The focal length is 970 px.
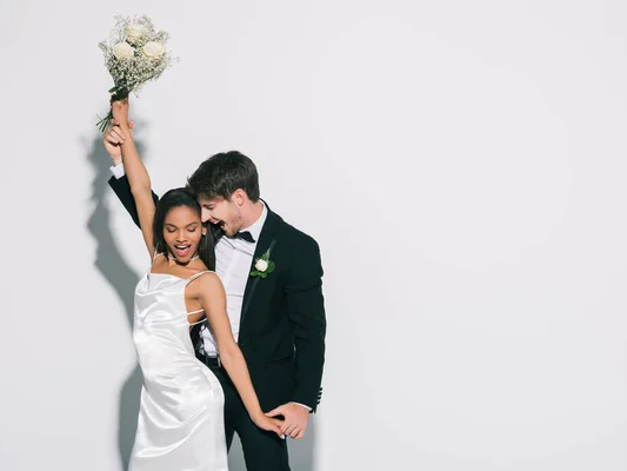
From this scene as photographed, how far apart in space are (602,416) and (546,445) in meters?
0.33

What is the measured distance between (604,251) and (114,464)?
2732 mm

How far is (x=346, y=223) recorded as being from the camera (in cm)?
483

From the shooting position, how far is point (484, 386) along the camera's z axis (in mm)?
5016

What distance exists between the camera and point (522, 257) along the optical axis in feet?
16.1

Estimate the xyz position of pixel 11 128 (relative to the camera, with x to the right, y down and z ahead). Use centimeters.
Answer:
(-151, -53, 485)

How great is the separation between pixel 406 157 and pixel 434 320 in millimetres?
843

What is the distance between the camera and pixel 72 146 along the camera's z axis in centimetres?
481

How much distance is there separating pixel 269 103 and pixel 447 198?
1.00 metres

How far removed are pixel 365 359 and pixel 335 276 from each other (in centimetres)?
46

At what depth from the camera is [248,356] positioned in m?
3.79

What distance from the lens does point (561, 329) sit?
499cm

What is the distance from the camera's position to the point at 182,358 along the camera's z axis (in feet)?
11.7

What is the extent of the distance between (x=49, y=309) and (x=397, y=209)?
1.81m

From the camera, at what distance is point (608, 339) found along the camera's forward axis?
5005mm

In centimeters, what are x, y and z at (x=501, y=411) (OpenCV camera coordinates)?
(98, 91, 505)

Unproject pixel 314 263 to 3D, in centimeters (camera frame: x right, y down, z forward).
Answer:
(0, 11, 378)

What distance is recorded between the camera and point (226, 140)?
4728mm
